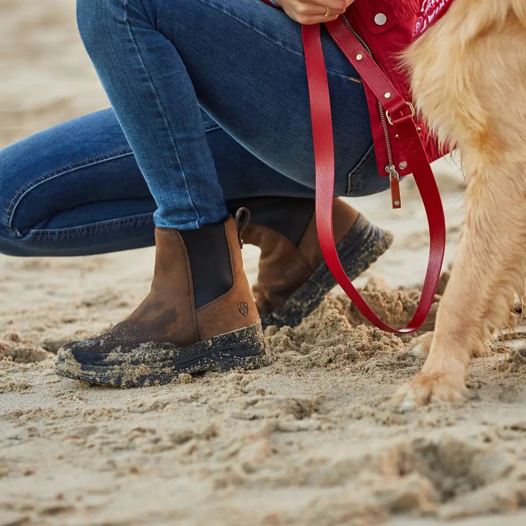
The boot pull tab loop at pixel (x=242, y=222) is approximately 1.7cm in width.
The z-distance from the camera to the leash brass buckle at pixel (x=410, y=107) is 125.8cm.
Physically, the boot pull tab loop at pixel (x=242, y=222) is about 5.3cm in length.
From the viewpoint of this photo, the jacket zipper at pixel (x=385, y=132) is 129.9cm away.
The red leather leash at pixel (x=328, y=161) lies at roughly 126.8cm from the camera.
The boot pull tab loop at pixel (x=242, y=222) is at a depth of 137.0cm.
